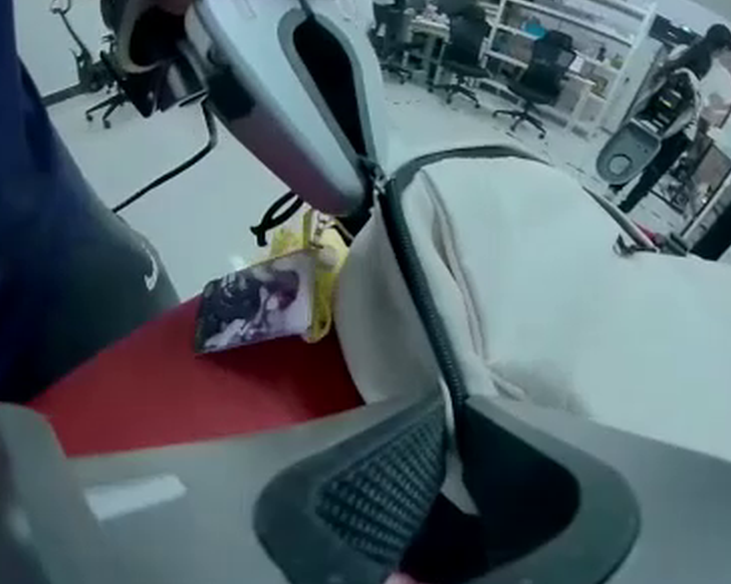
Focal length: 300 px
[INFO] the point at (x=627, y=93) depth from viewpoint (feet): 8.5
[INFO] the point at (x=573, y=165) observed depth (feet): 7.3
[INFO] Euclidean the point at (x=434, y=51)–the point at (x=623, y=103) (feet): 9.5
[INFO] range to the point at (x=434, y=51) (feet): 11.0
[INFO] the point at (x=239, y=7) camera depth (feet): 0.3
